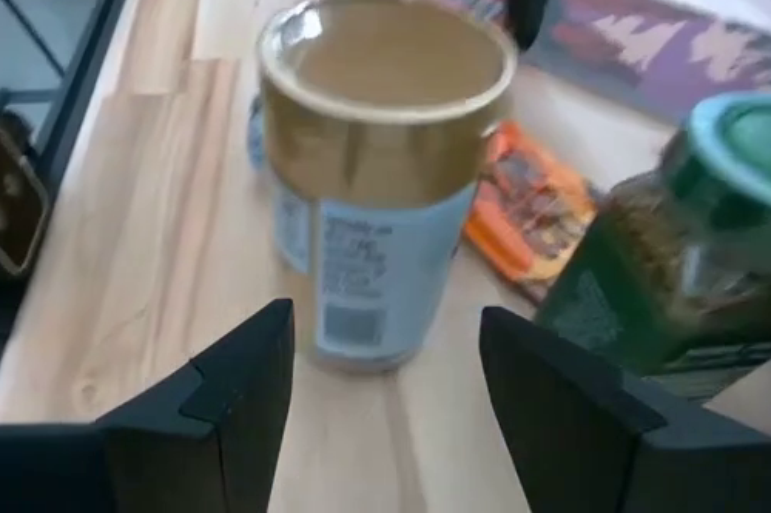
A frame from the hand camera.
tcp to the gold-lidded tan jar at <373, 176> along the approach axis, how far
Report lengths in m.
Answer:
0.006
